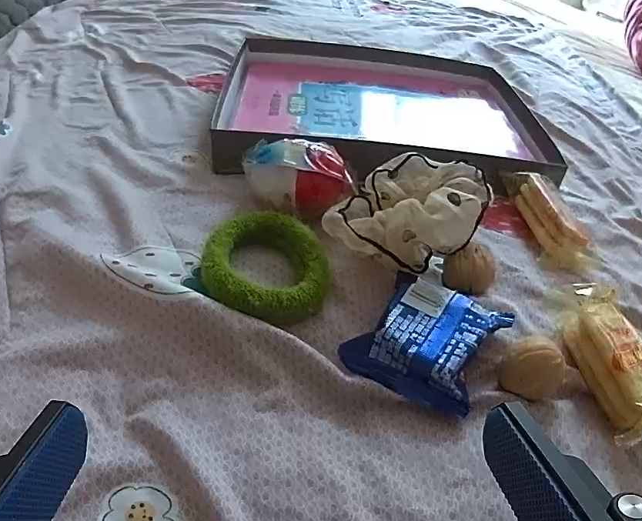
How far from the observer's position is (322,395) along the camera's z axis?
21.7 cm

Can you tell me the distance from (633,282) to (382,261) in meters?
0.192

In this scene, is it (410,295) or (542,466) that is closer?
(542,466)

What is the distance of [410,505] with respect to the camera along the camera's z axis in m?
0.174

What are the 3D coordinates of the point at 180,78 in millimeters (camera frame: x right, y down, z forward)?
(-149, -197, 471)

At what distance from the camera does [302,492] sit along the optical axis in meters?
0.177

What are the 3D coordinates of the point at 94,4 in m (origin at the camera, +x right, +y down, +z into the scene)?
(-0.386, -0.451, 0.674)

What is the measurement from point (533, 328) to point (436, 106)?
0.308m

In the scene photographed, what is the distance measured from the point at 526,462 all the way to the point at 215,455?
0.138 meters

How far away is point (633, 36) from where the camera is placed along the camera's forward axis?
81.8cm

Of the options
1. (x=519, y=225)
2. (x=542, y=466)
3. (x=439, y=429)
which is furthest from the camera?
(x=519, y=225)

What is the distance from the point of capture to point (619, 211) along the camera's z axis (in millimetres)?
383

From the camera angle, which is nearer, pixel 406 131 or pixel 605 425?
pixel 605 425

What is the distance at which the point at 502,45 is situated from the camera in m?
0.681

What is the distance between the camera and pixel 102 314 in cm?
23.2

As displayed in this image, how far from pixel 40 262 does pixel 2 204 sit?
0.268 ft

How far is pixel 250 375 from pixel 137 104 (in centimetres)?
33.0

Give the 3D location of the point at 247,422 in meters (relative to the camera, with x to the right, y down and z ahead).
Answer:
(-0.032, 0.073, 0.204)

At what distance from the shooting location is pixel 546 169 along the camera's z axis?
0.367m

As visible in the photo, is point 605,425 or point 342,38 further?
point 342,38

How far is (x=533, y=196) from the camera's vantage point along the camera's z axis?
33.4 centimetres

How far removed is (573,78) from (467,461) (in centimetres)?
67.7

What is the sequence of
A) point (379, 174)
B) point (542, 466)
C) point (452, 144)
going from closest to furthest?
point (542, 466)
point (379, 174)
point (452, 144)
